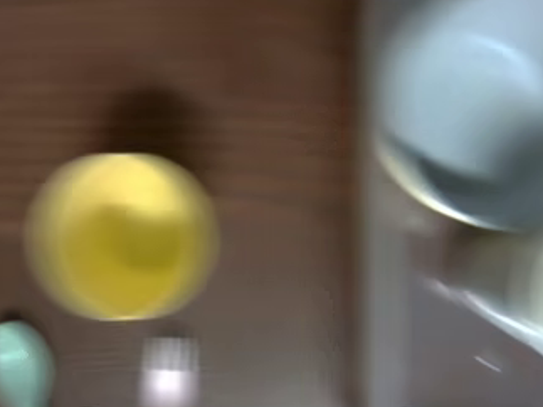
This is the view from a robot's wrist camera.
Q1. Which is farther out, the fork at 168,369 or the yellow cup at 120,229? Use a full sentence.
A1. Comparing how far the fork at 168,369 and the yellow cup at 120,229 are from the camera, the farther is the fork.

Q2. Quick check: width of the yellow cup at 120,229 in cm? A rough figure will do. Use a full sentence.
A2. The yellow cup at 120,229 is roughly 8 centimeters across.

